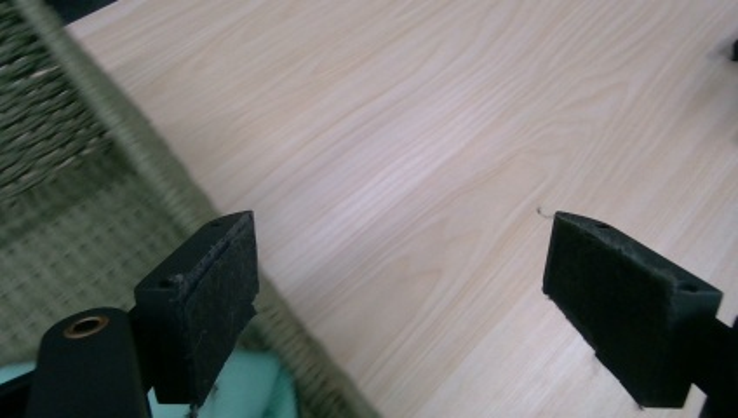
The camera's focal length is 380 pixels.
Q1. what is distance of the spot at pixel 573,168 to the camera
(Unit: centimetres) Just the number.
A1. 28.6

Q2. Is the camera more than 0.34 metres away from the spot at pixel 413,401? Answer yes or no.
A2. no

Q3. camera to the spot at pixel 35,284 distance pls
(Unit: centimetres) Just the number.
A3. 23.3

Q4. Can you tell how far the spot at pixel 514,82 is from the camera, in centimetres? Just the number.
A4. 31.7

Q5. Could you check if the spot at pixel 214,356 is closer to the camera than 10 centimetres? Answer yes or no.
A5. yes

